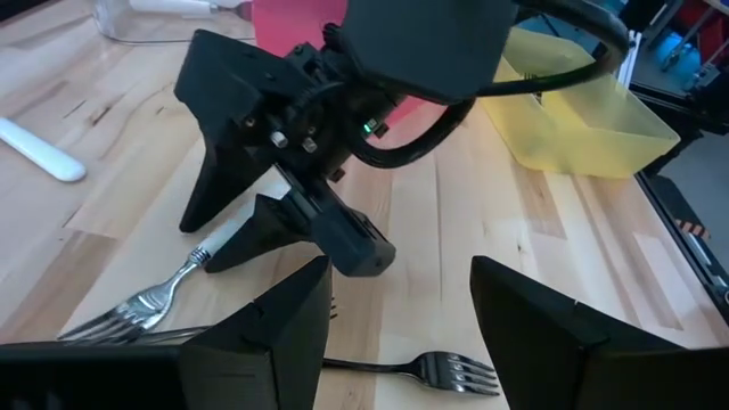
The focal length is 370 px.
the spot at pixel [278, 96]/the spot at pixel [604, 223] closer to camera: The spot at pixel [278, 96].
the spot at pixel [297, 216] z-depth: 192 millimeters.
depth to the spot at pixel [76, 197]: 244 millimeters.
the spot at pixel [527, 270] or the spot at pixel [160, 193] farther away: The spot at pixel [527, 270].
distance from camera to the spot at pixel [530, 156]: 403 millimeters.
